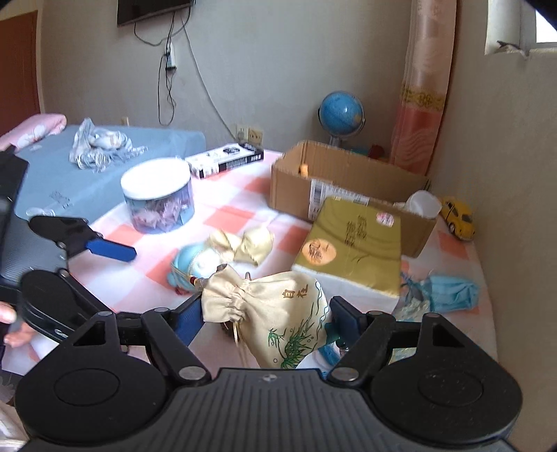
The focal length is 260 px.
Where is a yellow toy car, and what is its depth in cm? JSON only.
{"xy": [457, 217], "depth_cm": 35.8}
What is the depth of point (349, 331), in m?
0.103
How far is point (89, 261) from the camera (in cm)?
27.6
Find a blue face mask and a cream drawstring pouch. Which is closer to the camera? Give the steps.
Blue face mask: at (449, 292), depth ≈ 23.0 cm
Cream drawstring pouch: at (278, 316), depth ≈ 12.2 cm
Compare the depths: 12.2 < 23.0
Closer to the camera: cream drawstring pouch
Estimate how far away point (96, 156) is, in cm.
69.1
